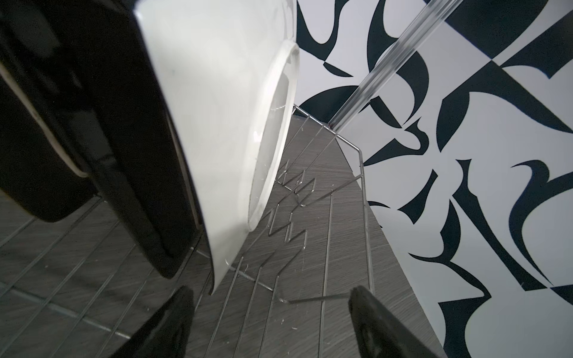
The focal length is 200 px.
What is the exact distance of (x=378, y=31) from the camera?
1.419 ft

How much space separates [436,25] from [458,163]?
27.6 centimetres

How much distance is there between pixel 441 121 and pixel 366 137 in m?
0.169

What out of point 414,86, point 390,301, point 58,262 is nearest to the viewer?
point 58,262

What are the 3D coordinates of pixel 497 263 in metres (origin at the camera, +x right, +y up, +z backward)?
(0.383, -0.131, -0.342)

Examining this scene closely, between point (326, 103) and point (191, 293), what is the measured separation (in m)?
0.568

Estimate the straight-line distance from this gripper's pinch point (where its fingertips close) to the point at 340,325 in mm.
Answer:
244

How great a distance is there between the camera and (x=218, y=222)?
114 mm

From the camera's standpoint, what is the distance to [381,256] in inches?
15.44

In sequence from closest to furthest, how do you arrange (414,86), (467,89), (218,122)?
1. (218,122)
2. (467,89)
3. (414,86)

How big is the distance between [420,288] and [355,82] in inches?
19.03

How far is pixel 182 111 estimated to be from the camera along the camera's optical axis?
66 millimetres

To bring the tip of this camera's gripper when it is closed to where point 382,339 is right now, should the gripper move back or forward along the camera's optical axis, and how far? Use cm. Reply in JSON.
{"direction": "back", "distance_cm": 2.7}

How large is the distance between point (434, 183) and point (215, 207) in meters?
0.484

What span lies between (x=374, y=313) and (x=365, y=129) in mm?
560

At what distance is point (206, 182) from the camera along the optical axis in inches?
3.54

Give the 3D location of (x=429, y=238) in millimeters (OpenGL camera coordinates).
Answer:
(330, -113, -425)

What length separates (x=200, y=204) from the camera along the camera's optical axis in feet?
0.306

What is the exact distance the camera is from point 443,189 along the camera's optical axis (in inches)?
15.98

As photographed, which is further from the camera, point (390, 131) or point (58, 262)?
point (390, 131)

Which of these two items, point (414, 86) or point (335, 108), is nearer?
point (414, 86)

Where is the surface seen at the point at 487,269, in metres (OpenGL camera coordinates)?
(0.375, -0.145, -0.351)

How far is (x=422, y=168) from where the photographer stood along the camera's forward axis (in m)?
0.438

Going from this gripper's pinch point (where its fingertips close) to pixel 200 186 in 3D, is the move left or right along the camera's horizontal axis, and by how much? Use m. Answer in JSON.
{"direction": "left", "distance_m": 0.031}

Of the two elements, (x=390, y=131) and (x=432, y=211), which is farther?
(x=390, y=131)

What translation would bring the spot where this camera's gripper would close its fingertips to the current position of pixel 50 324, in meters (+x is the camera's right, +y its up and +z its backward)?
(-0.175, -0.056, -0.063)

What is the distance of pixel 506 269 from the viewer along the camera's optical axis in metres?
0.333
